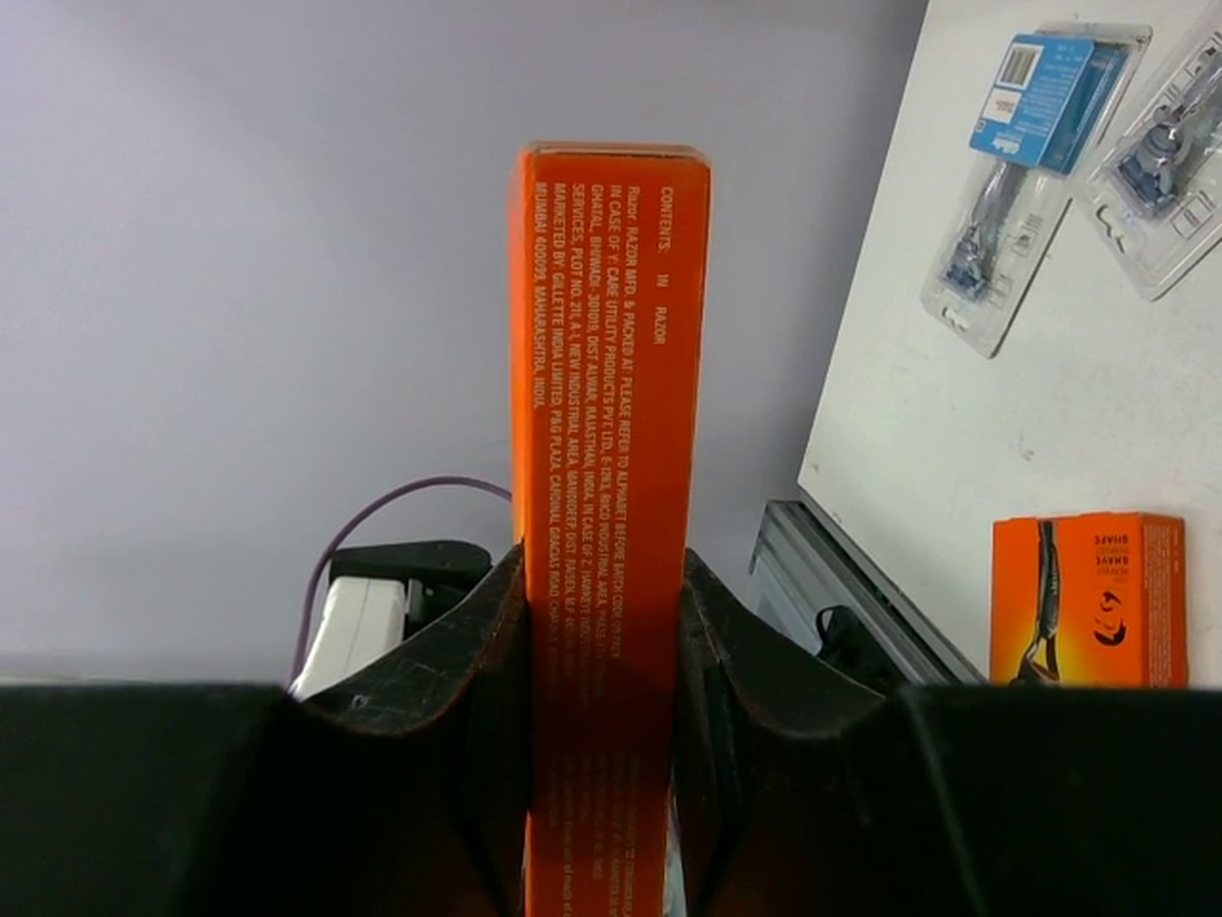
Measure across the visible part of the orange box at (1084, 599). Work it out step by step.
Real span ≈ 9.7 cm
Edge pixels: (993, 599), (1184, 599)
Span in pixels = 1184 - 993 = 191 px
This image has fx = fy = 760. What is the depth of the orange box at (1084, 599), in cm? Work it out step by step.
Depth = focal length × real span / span in pixels = 760 × 9.7 / 191 = 38.6 cm
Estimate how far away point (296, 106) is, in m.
0.618
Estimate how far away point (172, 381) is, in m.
0.681
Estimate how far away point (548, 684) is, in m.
0.115
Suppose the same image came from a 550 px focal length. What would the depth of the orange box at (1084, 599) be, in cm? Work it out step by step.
Depth = focal length × real span / span in pixels = 550 × 9.7 / 191 = 27.9 cm
